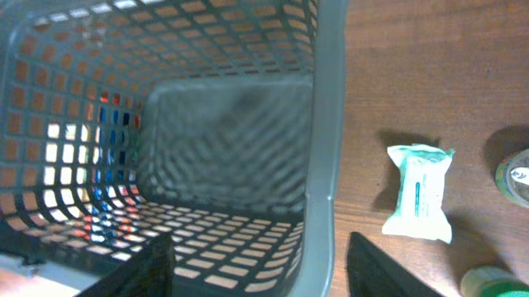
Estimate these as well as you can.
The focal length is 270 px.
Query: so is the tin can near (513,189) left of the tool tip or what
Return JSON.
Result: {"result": false}
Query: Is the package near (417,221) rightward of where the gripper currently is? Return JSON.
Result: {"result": true}
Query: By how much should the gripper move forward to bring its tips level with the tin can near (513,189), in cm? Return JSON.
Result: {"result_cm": 19.8}
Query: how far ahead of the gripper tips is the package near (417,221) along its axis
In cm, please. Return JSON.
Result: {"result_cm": 20.2}
